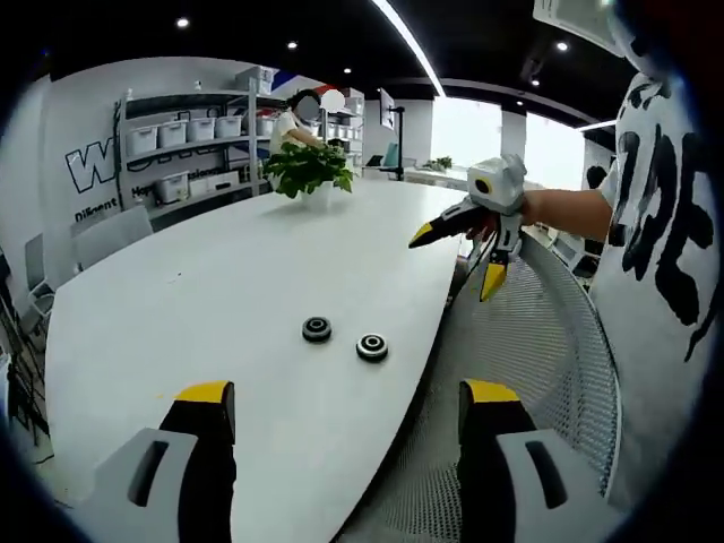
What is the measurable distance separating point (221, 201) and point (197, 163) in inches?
22.47

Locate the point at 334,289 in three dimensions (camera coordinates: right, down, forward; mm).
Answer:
(-48, 25, 461)

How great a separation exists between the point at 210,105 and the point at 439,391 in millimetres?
2999

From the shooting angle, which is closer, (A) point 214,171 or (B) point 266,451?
(B) point 266,451

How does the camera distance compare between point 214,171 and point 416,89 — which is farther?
point 416,89

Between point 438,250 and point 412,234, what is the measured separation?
0.119m

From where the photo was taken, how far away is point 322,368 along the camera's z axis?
0.301 m

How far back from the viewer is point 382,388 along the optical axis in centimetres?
27.2

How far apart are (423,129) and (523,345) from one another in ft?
18.982

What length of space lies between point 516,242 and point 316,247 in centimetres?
48.6

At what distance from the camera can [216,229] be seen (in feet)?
2.776

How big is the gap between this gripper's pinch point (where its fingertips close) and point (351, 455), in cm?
15.1

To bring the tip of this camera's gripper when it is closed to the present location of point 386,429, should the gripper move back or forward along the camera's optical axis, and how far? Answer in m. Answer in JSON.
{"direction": "forward", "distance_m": 0.108}

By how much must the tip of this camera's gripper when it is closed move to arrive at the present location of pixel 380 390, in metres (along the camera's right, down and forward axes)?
(0.023, 0.082, 0.154)

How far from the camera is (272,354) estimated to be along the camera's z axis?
31.9 cm

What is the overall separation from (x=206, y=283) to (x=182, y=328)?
0.160 metres

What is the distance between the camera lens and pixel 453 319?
37.5cm

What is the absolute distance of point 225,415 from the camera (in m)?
0.077

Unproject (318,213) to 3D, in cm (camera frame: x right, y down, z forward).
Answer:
(-16.1, -24.8, 91.5)

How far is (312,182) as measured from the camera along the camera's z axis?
0.877 m

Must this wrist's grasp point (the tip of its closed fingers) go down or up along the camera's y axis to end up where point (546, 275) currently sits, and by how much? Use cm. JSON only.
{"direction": "up", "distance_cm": 5.9}

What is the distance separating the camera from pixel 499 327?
0.886ft

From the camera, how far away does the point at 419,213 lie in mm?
893

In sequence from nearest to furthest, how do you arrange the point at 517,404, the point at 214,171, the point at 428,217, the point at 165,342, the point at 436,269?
the point at 517,404
the point at 165,342
the point at 436,269
the point at 428,217
the point at 214,171

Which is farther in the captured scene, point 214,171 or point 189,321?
point 214,171

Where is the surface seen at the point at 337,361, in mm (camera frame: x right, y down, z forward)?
(-29, 116, 311)

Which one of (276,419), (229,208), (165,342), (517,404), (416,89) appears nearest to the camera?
(517,404)
